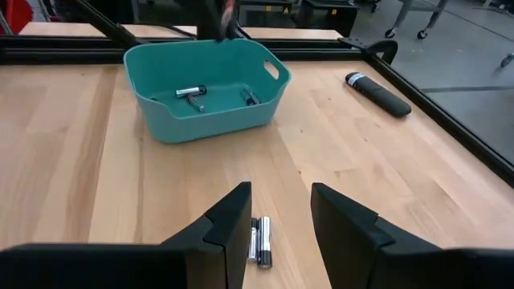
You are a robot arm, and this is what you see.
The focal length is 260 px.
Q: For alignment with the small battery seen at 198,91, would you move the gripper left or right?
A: left
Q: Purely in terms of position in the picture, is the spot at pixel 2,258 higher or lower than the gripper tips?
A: lower
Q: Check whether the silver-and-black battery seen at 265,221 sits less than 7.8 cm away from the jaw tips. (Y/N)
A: N
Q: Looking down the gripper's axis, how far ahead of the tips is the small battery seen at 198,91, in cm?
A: 33.3 cm
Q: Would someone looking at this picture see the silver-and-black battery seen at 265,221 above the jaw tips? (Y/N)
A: N
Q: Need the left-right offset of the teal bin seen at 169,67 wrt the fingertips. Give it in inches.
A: left: 6.0 in
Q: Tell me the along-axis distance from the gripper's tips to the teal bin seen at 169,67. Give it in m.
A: 0.327 m
